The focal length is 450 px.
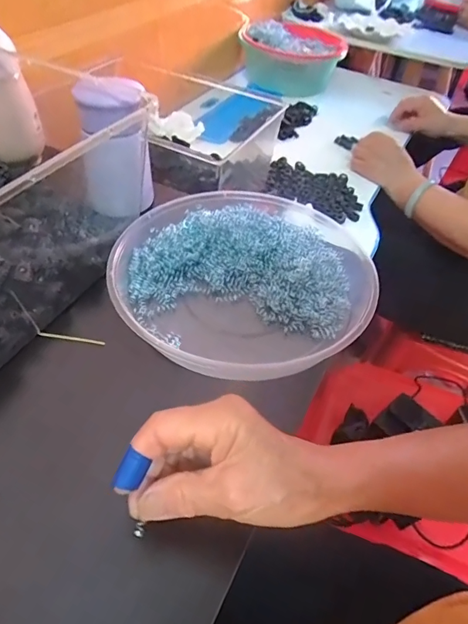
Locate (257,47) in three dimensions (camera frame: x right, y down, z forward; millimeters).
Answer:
(50, -561, 952)

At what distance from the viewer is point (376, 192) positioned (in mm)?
739

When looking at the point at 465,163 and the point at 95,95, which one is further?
the point at 465,163

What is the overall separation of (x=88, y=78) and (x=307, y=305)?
0.28m

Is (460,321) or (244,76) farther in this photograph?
(244,76)

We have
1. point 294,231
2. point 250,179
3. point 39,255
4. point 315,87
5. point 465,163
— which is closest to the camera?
point 39,255

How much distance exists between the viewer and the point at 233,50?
3.589 feet

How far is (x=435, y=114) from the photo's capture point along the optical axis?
877mm

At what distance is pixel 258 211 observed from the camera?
47.3 centimetres

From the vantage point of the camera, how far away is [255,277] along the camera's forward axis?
43.4 centimetres

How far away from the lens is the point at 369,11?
126.0cm

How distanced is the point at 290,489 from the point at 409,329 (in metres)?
0.66

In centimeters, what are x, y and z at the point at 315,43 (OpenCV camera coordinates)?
(18.9, -62.0, 103.7)

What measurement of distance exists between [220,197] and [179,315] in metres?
0.15

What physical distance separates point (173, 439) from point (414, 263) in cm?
58.0

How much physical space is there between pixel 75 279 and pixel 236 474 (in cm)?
24.2

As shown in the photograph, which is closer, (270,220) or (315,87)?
(270,220)

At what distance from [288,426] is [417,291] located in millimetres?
306

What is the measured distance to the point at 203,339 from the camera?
1.249 feet

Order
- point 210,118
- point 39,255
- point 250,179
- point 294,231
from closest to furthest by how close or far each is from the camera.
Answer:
point 39,255, point 294,231, point 250,179, point 210,118

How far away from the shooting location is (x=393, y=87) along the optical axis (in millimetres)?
1037

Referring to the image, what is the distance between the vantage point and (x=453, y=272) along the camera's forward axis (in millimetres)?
698

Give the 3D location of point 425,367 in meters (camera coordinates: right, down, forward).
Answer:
(0.375, 0.109, 0.881)
